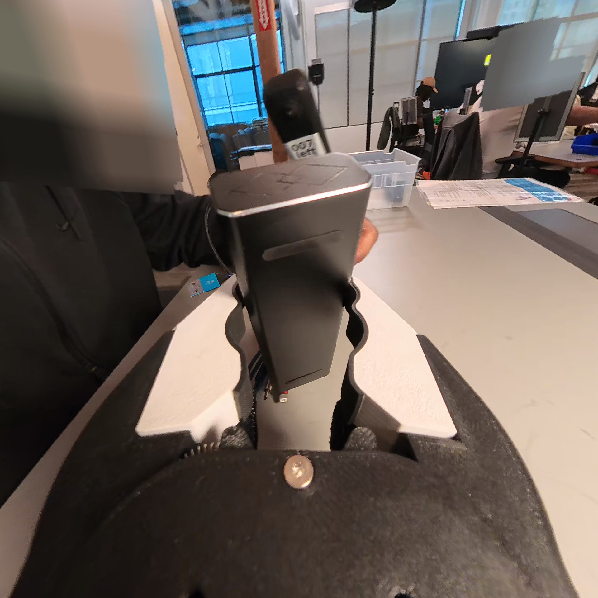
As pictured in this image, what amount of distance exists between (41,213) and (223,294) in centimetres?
26.3

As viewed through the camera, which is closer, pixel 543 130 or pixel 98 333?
pixel 98 333

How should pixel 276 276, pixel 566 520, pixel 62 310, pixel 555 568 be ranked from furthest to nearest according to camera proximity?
pixel 62 310, pixel 566 520, pixel 276 276, pixel 555 568

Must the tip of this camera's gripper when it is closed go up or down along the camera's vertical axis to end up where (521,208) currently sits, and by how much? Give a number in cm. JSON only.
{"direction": "up", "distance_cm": 17.4}

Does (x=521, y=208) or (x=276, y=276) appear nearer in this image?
(x=276, y=276)

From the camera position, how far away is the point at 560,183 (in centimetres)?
189.2

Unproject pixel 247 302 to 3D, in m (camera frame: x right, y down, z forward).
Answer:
(-0.022, 0.002, 0.109)

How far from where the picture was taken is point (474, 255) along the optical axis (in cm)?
38.9

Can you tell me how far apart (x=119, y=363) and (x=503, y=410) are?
39.5 centimetres

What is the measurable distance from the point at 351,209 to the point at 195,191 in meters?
3.859

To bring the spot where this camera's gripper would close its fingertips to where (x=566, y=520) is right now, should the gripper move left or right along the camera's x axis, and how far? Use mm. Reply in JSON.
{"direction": "right", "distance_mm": 154}

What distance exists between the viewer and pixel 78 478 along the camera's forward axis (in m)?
0.052

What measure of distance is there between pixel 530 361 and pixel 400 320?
0.218 meters

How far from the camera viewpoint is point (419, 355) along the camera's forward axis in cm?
8.4

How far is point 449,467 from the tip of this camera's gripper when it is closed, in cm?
11.6

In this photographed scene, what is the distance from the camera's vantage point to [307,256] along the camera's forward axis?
0.304 feet

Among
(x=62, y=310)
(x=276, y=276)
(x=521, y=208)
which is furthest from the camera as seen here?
(x=521, y=208)

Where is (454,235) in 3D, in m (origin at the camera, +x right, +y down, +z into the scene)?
(0.281, -0.114, 0.454)

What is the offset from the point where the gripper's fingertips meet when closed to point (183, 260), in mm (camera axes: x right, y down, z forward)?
(-209, -56, 302)

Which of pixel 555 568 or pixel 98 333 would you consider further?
pixel 98 333

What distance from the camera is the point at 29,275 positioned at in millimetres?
224

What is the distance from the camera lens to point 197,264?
46.5 centimetres

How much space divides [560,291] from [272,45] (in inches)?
119.54

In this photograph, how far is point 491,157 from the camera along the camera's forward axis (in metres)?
1.865

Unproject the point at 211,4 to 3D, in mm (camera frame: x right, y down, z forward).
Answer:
(-1348, -4563, 3884)

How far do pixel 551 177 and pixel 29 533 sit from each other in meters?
2.892

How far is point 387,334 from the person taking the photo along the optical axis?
93 millimetres
